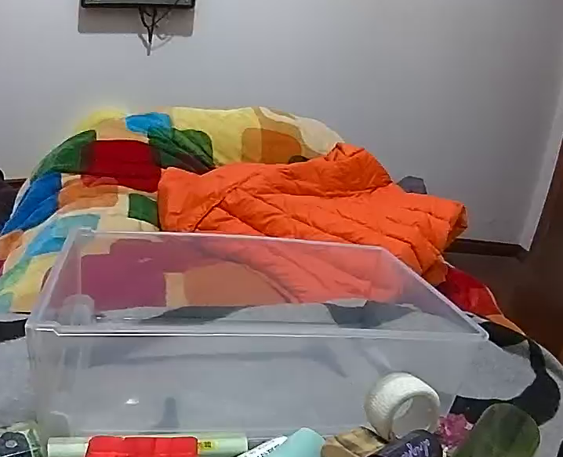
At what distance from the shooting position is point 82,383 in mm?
215

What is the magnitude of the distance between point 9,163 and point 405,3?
68.10 inches

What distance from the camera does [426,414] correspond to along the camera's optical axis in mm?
244

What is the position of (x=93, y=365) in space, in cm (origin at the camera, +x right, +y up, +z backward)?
(-9.1, -6.5, -21.4)

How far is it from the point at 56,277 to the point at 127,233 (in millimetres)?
108

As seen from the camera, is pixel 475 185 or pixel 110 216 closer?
pixel 110 216

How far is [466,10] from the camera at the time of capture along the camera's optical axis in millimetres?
1939

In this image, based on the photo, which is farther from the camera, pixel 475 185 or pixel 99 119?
pixel 475 185

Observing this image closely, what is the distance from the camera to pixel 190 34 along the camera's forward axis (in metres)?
1.706

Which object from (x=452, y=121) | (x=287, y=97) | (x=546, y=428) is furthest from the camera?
(x=452, y=121)

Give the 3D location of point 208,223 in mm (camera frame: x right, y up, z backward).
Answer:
(-109, 8, -717)

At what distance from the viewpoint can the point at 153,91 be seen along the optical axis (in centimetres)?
175.3

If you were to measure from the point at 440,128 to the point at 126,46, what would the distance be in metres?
1.389

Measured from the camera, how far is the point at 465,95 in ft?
6.902

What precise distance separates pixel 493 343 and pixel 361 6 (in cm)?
175.8

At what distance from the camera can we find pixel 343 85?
1949mm

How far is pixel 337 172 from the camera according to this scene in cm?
84.6

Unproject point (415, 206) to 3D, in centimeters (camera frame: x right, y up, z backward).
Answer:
(21.6, 4.2, -76.6)

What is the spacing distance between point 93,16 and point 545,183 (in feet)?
7.620

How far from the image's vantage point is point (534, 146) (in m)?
2.324

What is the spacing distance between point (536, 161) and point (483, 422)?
254.0 centimetres

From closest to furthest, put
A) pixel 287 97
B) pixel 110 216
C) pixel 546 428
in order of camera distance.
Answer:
pixel 546 428, pixel 110 216, pixel 287 97
